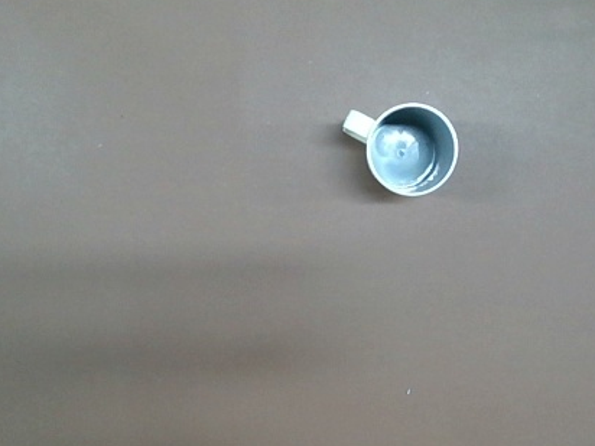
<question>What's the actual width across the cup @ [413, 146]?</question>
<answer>Roughly 9.4 cm</answer>
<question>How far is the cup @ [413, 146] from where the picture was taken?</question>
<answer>Roughly 58.2 cm</answer>
